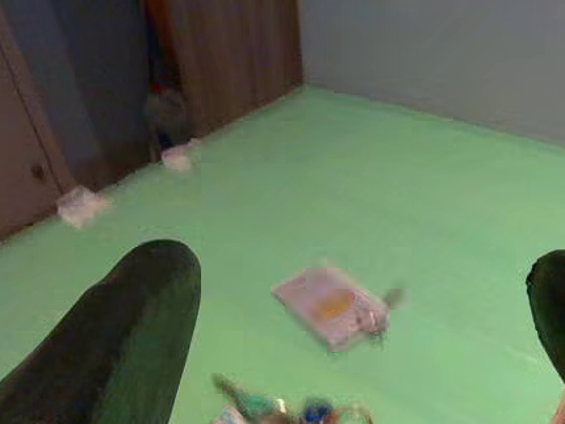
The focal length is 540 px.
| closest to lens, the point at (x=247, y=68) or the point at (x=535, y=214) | point at (x=535, y=214) |
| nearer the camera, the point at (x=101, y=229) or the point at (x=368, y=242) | point at (x=368, y=242) |
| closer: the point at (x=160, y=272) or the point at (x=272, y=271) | point at (x=160, y=272) |
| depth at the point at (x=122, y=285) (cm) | 8.0 |
